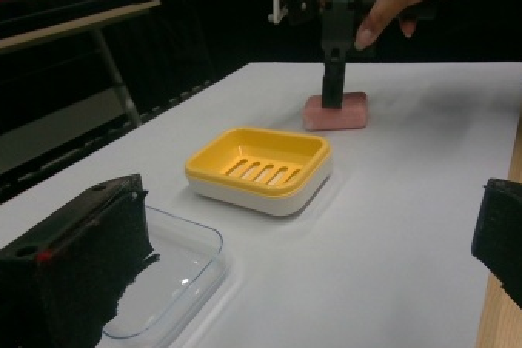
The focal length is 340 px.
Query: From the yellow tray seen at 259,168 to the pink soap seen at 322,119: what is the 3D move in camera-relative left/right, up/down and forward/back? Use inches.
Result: 2.9 right, 2.4 up, 2.1 forward
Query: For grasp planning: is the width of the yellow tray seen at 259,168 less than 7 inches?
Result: Yes
